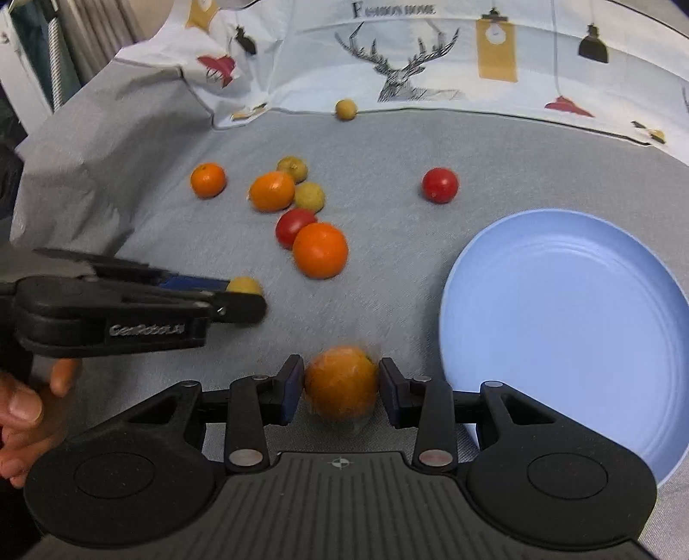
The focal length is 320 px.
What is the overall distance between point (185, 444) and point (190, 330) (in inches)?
3.88

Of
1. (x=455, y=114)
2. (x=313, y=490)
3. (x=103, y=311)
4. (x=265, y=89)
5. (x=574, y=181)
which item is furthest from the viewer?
(x=265, y=89)

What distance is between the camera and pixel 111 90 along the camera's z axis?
0.250m

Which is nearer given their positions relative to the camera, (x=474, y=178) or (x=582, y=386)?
(x=582, y=386)

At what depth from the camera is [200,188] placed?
0.301 m

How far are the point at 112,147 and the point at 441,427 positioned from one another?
0.370m

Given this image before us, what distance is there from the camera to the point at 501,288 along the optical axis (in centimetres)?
19.9

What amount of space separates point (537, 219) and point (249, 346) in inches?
8.89

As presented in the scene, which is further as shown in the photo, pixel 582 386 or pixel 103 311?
pixel 582 386

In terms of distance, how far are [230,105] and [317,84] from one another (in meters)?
0.142

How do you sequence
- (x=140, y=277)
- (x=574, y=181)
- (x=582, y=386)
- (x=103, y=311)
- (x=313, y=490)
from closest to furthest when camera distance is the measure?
(x=313, y=490) → (x=103, y=311) → (x=582, y=386) → (x=140, y=277) → (x=574, y=181)

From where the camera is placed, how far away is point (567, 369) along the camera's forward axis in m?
0.162

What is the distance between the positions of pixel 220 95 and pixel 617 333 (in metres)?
0.557

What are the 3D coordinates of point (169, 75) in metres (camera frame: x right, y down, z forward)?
(-0.225, -0.277, 0.305)

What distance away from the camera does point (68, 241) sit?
0.228 meters

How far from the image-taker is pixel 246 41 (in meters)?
0.397

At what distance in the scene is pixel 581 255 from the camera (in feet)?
0.636

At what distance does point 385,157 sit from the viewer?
1.012 feet

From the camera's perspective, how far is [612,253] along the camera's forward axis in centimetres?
18.1

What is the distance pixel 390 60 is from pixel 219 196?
0.349 meters

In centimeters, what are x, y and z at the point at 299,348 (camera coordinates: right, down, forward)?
(-2.8, 3.9, 20.8)

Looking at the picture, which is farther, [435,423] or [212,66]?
[212,66]

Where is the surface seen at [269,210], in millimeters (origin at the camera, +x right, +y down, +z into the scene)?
(-64, -69, 277)
